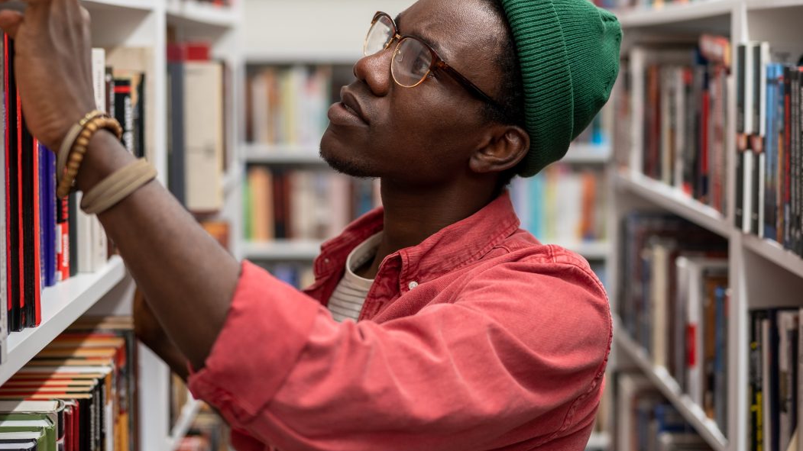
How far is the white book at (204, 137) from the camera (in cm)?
214.3
